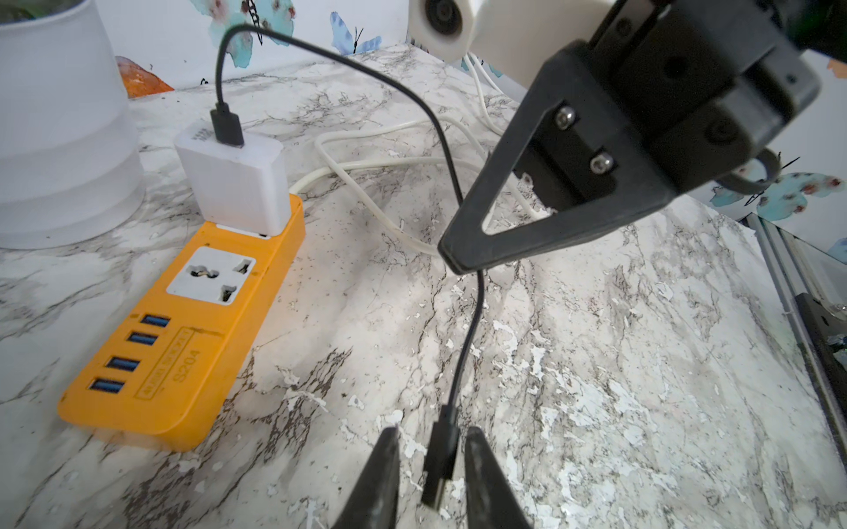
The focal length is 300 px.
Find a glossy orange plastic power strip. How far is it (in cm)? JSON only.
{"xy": [193, 349], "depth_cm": 14.6}
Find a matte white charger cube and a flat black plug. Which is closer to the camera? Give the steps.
Matte white charger cube: pixel (239, 184), depth ≈ 17.0 cm
Flat black plug: pixel (442, 452), depth ≈ 9.0 cm
Comparison: 9.0 < 17.0
Closer: flat black plug
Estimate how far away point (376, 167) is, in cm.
32.8
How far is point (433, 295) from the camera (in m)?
0.243
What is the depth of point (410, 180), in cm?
33.0
